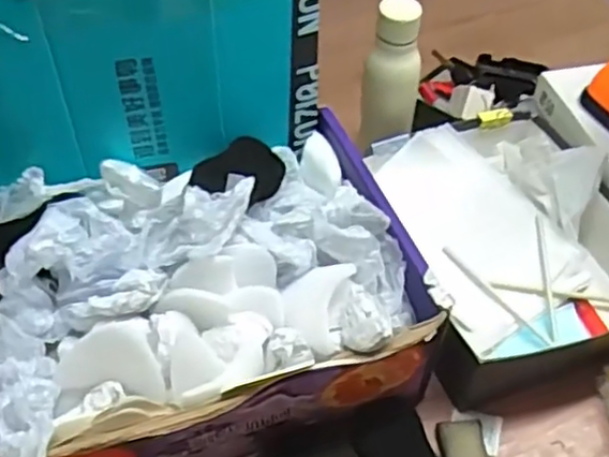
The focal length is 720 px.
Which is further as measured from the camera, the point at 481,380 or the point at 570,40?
the point at 570,40

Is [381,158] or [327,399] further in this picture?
[381,158]

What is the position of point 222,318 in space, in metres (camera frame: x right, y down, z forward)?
(-0.069, 0.076, 0.615)

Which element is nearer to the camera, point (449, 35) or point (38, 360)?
point (38, 360)

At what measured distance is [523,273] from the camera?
80.1 cm

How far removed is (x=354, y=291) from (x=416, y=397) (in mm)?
160

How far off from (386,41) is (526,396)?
0.42 metres

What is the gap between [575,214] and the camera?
0.80m

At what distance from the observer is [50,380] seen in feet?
1.92

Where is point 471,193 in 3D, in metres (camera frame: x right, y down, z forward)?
(0.193, -0.040, 0.833)

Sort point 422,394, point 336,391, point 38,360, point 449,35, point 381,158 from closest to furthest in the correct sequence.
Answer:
point 38,360
point 336,391
point 422,394
point 381,158
point 449,35

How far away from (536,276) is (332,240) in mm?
278

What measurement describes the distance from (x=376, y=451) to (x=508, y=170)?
388 millimetres

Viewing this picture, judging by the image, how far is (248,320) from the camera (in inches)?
24.26

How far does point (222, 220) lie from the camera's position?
619 millimetres

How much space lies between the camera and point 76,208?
0.67 metres

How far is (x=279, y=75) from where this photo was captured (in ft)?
2.40

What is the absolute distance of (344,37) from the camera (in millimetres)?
1246

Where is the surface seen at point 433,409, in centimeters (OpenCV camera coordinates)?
(13.1, 18.3, 72.5)

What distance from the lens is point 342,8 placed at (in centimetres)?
123.6

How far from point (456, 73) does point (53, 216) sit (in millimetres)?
582

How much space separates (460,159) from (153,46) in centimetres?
37.9

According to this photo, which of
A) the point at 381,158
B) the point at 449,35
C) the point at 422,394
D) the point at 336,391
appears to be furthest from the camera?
the point at 449,35
